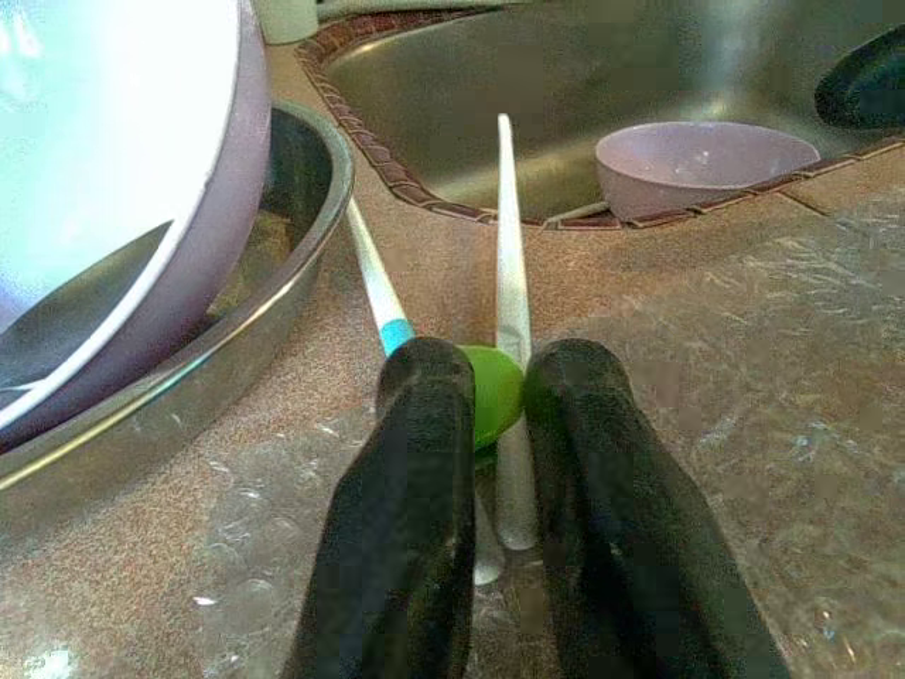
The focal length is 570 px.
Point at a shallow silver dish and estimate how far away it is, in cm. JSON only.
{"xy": [82, 460], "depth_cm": 9.2}
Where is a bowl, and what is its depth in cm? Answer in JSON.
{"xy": [655, 166], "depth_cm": 41.9}
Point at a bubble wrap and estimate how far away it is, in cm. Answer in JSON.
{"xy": [765, 364], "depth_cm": 11.7}
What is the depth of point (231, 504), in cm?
10.8
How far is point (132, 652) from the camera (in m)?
0.090
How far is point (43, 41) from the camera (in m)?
0.144
